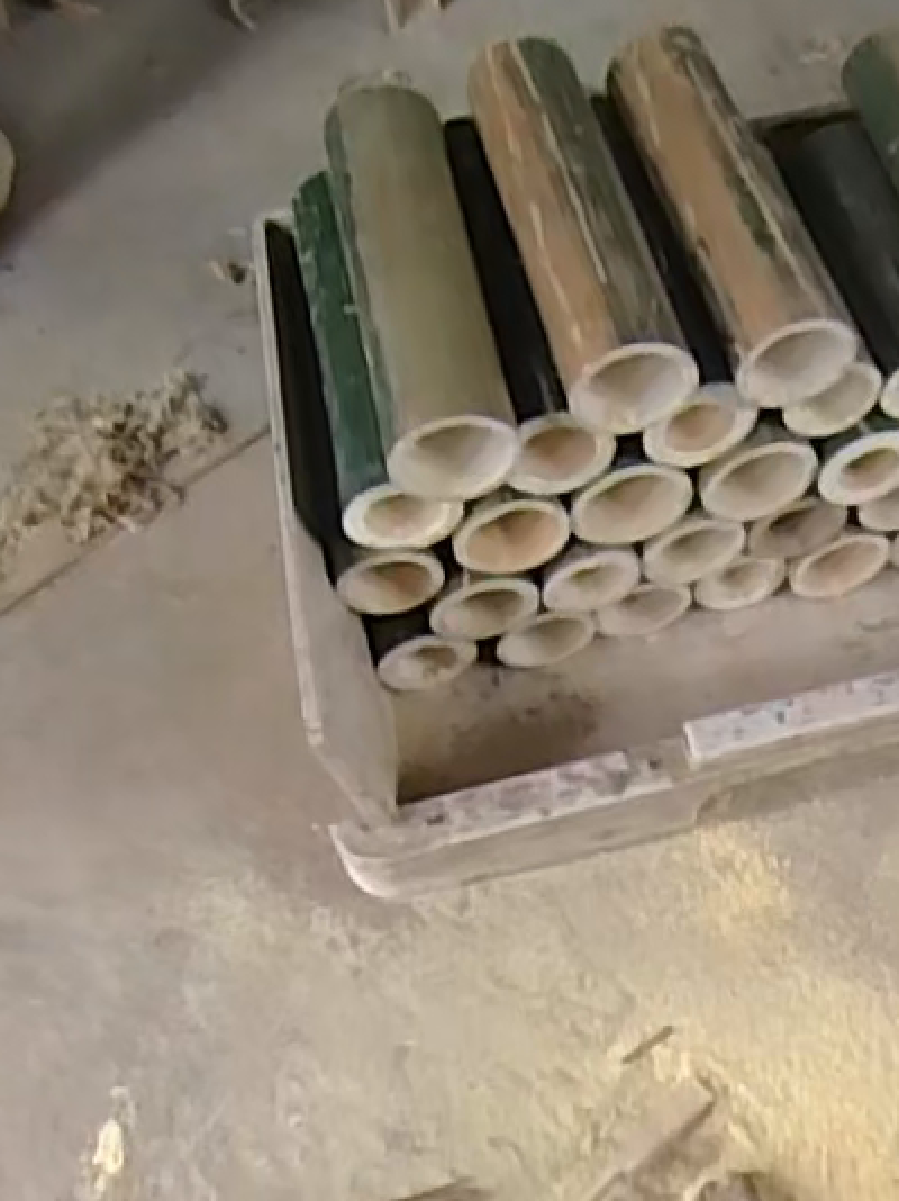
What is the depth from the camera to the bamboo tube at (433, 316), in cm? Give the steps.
Edge pixels: (381, 82), (462, 501)
Actual size across the view ≈ 22.5 cm
Apparent size = √((462 − 381)² + (501 − 82)²) = 427 px
Focal length ≈ 1350 px
Depth = focal length × actual size / apparent size = 1350 × 22.5 / 427 = 71.1 cm
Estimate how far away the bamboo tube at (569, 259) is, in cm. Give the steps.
Edge pixels: (511, 38), (648, 427)
Actual size across the view ≈ 22.2 cm
Apparent size = √((648 − 511)² + (427 − 38)²) = 412 px
Depth = focal length × actual size / apparent size = 1350 × 22.2 / 412 = 72.7 cm
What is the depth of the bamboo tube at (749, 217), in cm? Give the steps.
Edge pixels: (652, 29), (814, 395)
Actual size across the view ≈ 21.8 cm
Apparent size = √((814 − 652)² + (395 − 29)²) = 400 px
Depth = focal length × actual size / apparent size = 1350 × 21.8 / 400 = 73.6 cm
